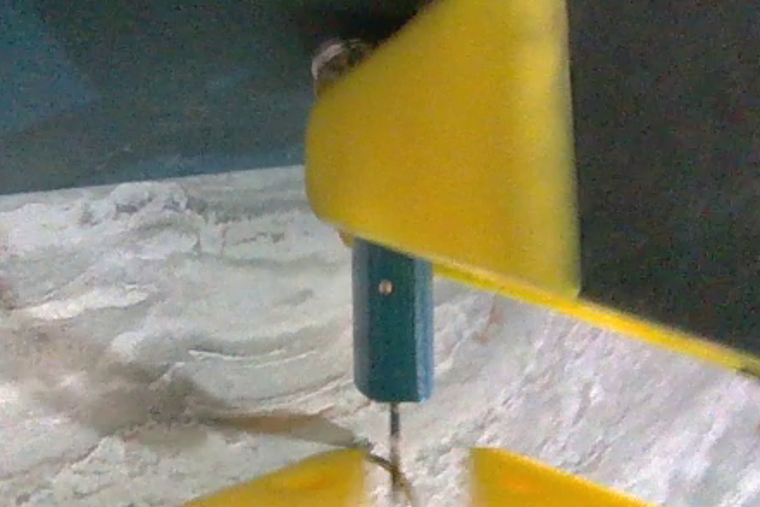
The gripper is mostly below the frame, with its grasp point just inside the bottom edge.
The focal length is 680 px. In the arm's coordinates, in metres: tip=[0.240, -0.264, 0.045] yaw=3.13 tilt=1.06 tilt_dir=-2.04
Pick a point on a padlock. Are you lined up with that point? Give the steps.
Padlock: at (392, 323)
Spot straight below the gripper: (416, 486)
Gap right in the picture ≈ -0.012 m
Gap up in the picture ≈ 0.019 m
Picture right, in the arm's axes = (cos(yaw), sin(yaw)) = (cos(3.13), sin(3.13)) = (-1.000, 0.012)
Picture up, in the arm's axes = (-sin(yaw), cos(yaw)) = (-0.012, -1.000)
Move = gap right × picture right + gap up × picture up = -0.012 × (-1.000, 0.012) + 0.019 × (-0.012, -1.000) = (0.012, -0.019) m
New position = tip + move = (0.240, -0.264) + (0.012, -0.019) = (0.252, -0.283) m
Distance to move = √(0.012² + (-0.019)²) = 0.022 m
Lined up (within 0.02 m)? 0.022 ≥ 0.02, so no
